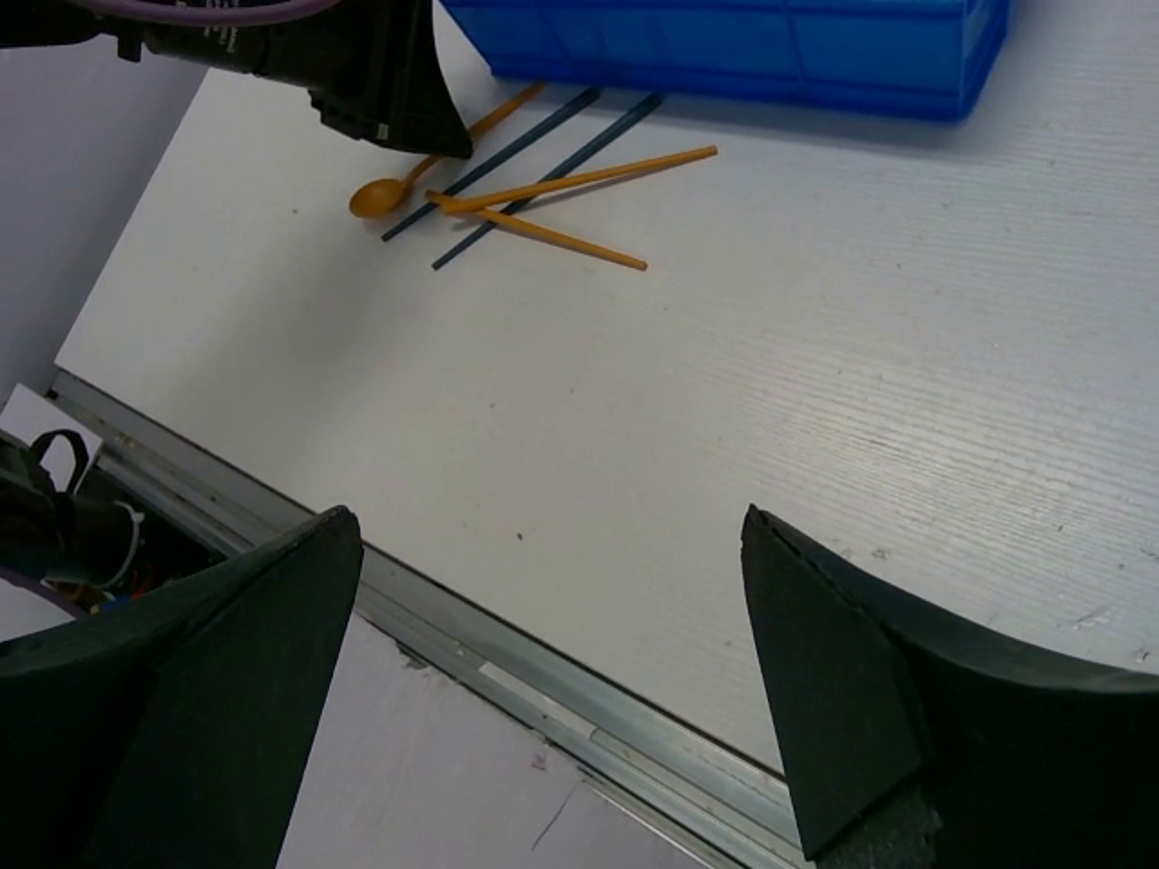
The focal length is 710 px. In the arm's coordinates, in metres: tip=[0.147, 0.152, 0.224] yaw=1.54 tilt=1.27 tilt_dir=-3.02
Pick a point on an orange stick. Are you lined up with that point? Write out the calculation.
Orange stick: at (526, 227)
Spot straight below the gripper: (771, 624)
Offset right in the image ≈ -0.133 m
Offset up in the image ≈ 0.257 m
Image right, in the arm's axes = (cos(yaw), sin(yaw)) = (cos(1.54), sin(1.54)) = (0.031, 1.000)
Image up, in the arm's axes = (-sin(yaw), cos(yaw)) = (-1.000, 0.031)
Move = offset right × image right + offset up × image up = -0.133 × (0.031, 1.000) + 0.257 × (-1.000, 0.031) = (-0.261, -0.125) m
Target = tip + move = (0.147, 0.152) + (-0.261, -0.125) = (-0.114, 0.027) m
Distance to move = √((-0.261)² + (-0.125)²) = 0.289 m
Lined up (within 0.02 m)? 0.289 ≥ 0.02, so no
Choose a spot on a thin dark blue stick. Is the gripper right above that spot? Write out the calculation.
Thin dark blue stick: at (589, 95)
Spot straight below the gripper: (771, 624)
Offset right in the image ≈ -0.087 m
Offset up in the image ≈ 0.350 m
Image right, in the arm's axes = (cos(yaw), sin(yaw)) = (cos(1.54), sin(1.54)) = (0.031, 1.000)
Image up, in the arm's axes = (-sin(yaw), cos(yaw)) = (-1.000, 0.031)
Move = offset right × image right + offset up × image up = -0.087 × (0.031, 1.000) + 0.350 × (-1.000, 0.031) = (-0.353, -0.076) m
Target = tip + move = (0.147, 0.152) + (-0.353, -0.076) = (-0.206, 0.076) m
Distance to move = √((-0.353)² + (-0.076)²) = 0.361 m
Lined up (within 0.02 m)? 0.361 ≥ 0.02, so no
